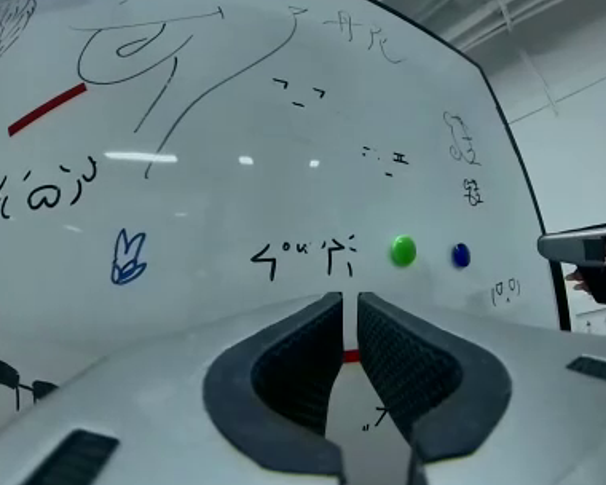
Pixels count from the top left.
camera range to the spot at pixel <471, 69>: 42.0cm.
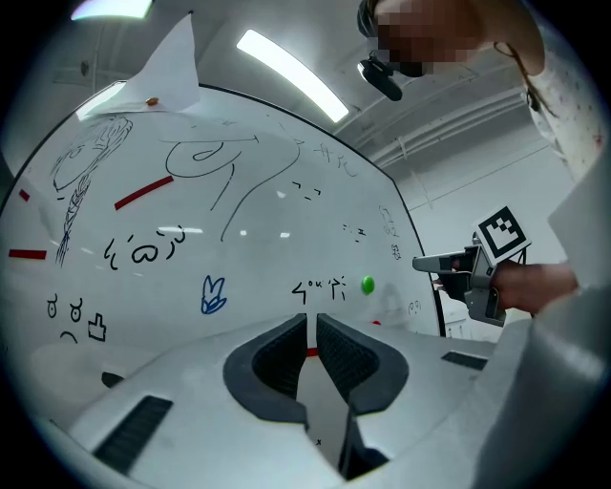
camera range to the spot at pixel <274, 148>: 25.4cm.
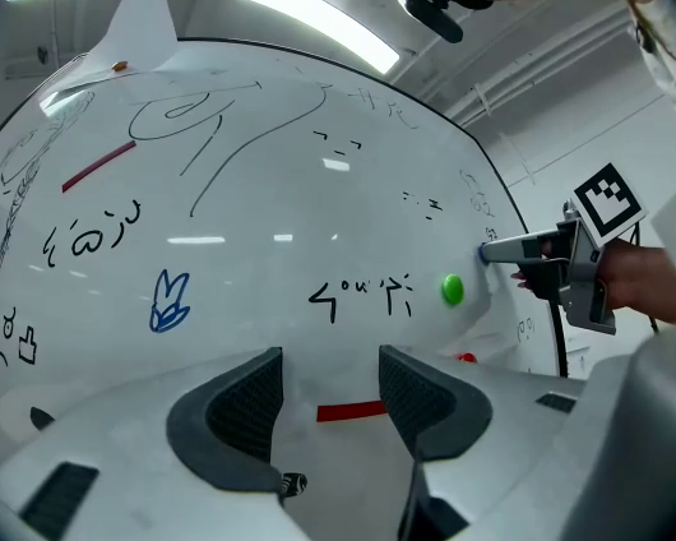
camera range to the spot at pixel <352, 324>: 13.3cm.
